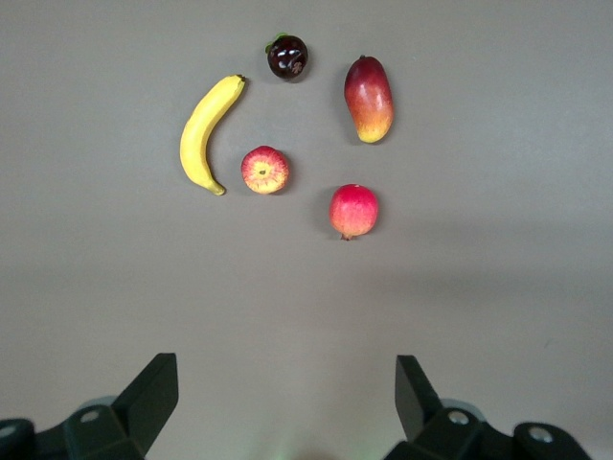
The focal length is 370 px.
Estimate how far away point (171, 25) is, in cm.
59.0
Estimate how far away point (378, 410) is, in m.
0.670
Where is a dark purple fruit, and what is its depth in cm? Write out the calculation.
Position in the image: (288, 53)
Endpoints: (272, 71), (302, 41)
Size in the image = √((302 - 272)² + (71 - 41)²) = 42 px
Actual size ≈ 6.1 cm
Depth = focal length × actual size / size in the image = 370 × 6.1 / 42 = 53.7 cm
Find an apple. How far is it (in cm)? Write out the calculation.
Position in the image: (264, 167)
Endpoints: (265, 146), (265, 194)
Size in the image = 194 - 146 = 48 px
Actual size ≈ 7.2 cm
Depth = focal length × actual size / size in the image = 370 × 7.2 / 48 = 55.5 cm
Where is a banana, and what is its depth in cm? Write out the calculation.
Position in the image: (209, 110)
Endpoints: (199, 184), (218, 83)
Size in the image = √((218 - 199)² + (184 - 83)²) = 103 px
Actual size ≈ 16.1 cm
Depth = focal length × actual size / size in the image = 370 × 16.1 / 103 = 57.8 cm
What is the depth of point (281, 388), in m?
0.680
